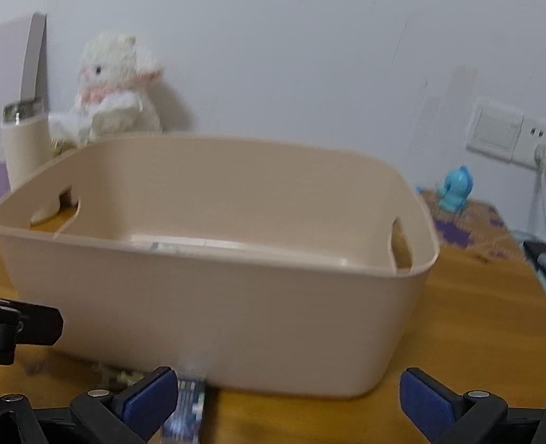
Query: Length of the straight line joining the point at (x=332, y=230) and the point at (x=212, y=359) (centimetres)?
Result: about 20.1 centimetres
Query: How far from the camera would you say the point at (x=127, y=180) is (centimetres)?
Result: about 38.8 centimetres
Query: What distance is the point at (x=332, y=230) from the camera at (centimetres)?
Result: about 38.6 centimetres
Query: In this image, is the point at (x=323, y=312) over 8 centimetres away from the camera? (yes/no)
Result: yes
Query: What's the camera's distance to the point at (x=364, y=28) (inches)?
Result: about 21.4 inches
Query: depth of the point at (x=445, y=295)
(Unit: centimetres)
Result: about 36.9 centimetres
